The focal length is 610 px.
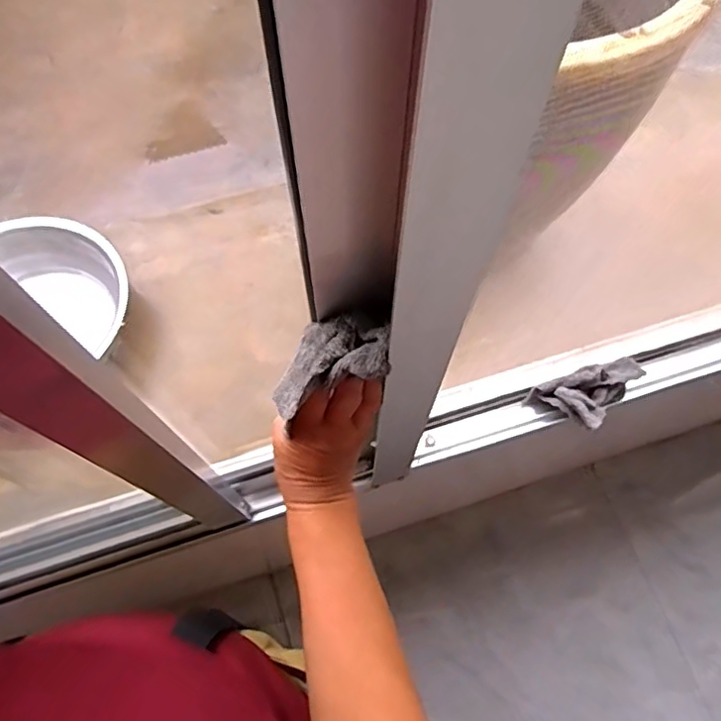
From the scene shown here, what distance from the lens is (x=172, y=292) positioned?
183.2cm

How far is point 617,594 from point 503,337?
1.053 meters

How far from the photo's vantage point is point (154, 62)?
2.254m

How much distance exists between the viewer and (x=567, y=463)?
1475mm

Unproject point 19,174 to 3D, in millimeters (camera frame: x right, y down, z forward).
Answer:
(-1087, -592, 1935)

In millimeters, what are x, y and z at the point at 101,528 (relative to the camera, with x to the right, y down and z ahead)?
(-306, 199, 718)

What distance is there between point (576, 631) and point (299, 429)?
3.831 feet

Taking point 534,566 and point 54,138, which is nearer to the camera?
point 534,566

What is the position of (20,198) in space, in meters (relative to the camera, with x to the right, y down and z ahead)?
(-1.074, -0.511, 1.917)

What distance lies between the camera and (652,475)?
1521 millimetres

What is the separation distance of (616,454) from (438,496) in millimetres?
476

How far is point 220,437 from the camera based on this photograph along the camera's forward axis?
67.31 inches

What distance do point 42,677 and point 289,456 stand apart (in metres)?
0.219

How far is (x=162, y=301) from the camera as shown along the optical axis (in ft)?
5.967

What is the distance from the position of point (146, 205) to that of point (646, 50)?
150.6cm

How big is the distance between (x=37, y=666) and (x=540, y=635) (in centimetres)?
127.9

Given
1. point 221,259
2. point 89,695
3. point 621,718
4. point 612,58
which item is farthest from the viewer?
point 221,259

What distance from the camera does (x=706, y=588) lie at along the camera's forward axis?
4.705ft

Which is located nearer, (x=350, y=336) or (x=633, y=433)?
(x=350, y=336)

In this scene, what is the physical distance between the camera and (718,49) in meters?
2.237

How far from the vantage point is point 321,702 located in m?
0.419

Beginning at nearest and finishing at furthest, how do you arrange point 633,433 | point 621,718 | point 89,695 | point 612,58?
point 89,695 < point 612,58 < point 621,718 < point 633,433

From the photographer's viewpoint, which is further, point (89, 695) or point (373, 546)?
point (373, 546)
